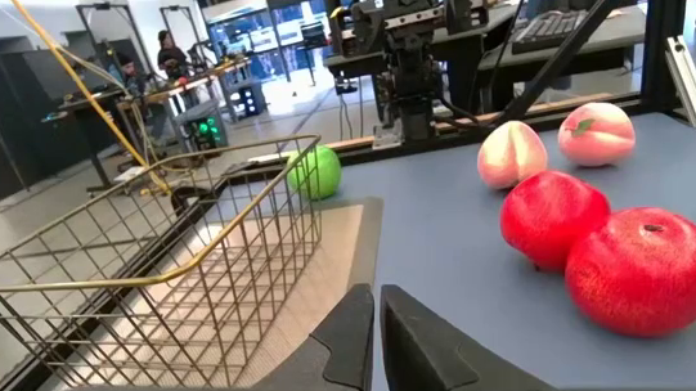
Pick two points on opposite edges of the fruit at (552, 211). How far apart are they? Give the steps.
True span: about 7.2 cm
Opposite edges: (519, 251), (579, 180)
Span in pixels = sqrt((579 - 519)^2 + (251 - 180)^2) = 93 px
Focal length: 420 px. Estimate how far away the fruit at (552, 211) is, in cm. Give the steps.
Depth = focal length * true span / span in pixels = 420 * 7.2 / 93 = 32.5 cm
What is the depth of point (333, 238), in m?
0.503
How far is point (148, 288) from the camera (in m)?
0.497
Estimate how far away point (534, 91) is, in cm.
66.4
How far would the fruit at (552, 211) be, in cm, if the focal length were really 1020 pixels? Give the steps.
Depth = focal length * true span / span in pixels = 1020 * 7.2 / 93 = 79.0 cm
